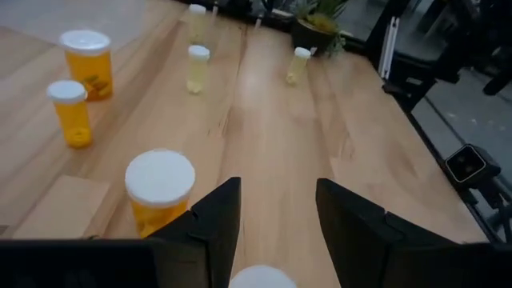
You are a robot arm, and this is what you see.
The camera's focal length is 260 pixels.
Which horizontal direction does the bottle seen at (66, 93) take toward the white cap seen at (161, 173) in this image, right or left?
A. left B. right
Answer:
B
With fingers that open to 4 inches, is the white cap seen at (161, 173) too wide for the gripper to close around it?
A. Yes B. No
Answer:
B
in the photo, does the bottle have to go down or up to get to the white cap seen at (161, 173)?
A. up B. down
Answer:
B
